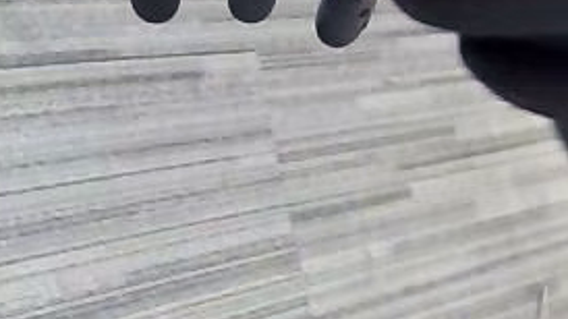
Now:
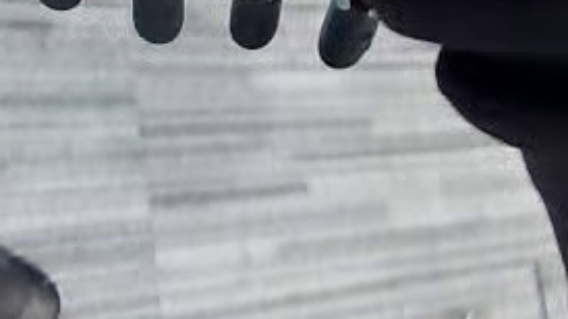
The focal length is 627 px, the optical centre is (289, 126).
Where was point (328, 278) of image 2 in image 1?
[434, 271]
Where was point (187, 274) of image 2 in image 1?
[328, 278]
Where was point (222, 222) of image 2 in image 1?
[350, 231]
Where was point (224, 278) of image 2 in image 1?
[356, 279]
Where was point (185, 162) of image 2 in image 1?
[316, 183]
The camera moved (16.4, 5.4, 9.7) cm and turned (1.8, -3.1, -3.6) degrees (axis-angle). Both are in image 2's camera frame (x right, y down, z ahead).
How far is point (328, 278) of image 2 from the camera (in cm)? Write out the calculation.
Same point in image 1: (434, 271)
Lens distortion: small
With the camera's turn undone = (434, 271) rotated by (-1.8, 3.1, 3.6) degrees = (461, 304)
Shift in x = 461 - 328 = 133 px
Pixels from centre = 461 - 289 = 172 px
Depth = (focal length * move right - pixels from centre * move ahead) / shift = (627 * 16.4 - 172 * 9.7) / 133 = (10282.8 - 1668.4) / 133 = 8614.4 / 133 = 64.8 cm
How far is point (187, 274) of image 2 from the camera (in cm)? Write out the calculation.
Same point in image 1: (328, 278)
Lens distortion: small
With the camera's turn undone = (328, 278) rotated by (-1.8, 3.1, 3.6) degrees = (352, 303)
Shift in x = 352 - 187 = 165 px
Pixels from centre = 352 - 289 = 63 px
Depth = (focal length * move right - pixels from centre * move ahead) / shift = (627 * 16.4 - 63 * 9.7) / 165 = (10282.8 - 611.1) / 165 = 9671.7 / 165 = 58.6 cm
